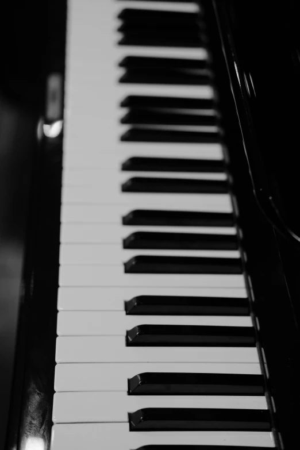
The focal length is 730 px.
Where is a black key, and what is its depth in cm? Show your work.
Position in the image: (199, 419)
Endpoints: (129, 419), (269, 419)
Size in pixels = 269 − 129 = 140 px
Actual size ≈ 9.6 cm
Distance from the camera = focal length × actual size / size in pixels = 730 × 9.6 / 140 = 50.1 cm
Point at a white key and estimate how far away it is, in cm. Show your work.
Position in the image: (133, 403)
Endpoints: (54, 408), (264, 400)
Size in pixels = √((264 − 54)² + (408 − 400)²) = 210 px
Actual size ≈ 14.5 cm
Distance from the camera = focal length × actual size / size in pixels = 730 × 14.5 / 210 = 50.4 cm
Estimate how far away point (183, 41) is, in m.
0.685
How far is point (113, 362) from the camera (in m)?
0.514
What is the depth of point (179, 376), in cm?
50.7
